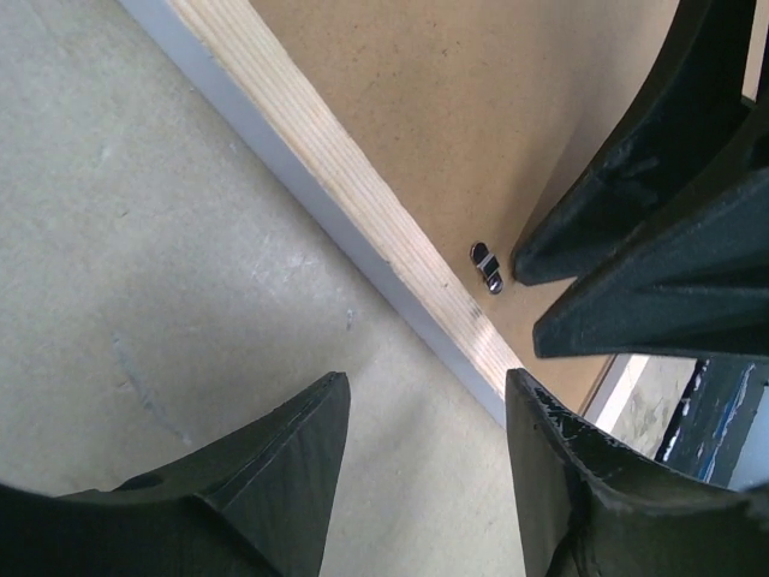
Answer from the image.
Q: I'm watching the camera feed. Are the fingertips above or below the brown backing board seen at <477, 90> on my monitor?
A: The fingertips appear below the brown backing board seen at <477, 90> in the picture.
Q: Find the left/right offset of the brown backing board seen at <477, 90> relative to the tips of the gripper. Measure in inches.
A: 0.6 inches right, more or less.
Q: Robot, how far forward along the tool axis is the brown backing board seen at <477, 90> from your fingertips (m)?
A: About 0.081 metres along the axis.
